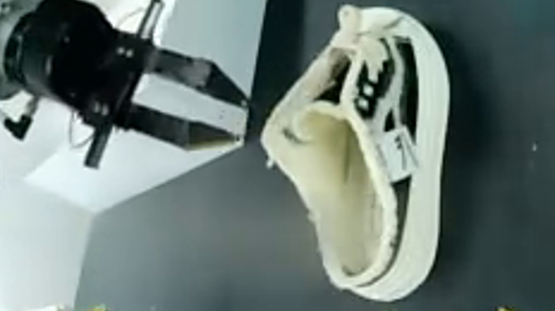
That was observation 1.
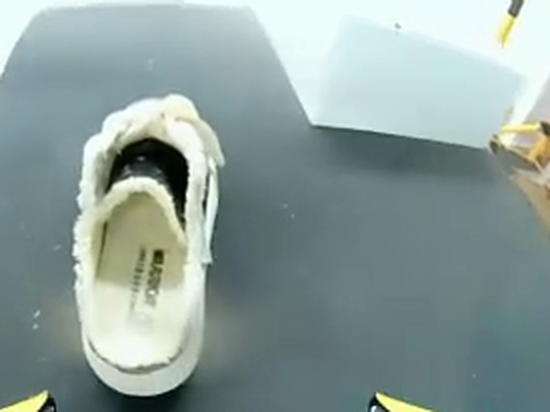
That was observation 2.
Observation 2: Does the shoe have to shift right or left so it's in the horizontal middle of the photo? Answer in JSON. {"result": "right"}
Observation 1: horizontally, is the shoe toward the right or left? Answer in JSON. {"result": "right"}
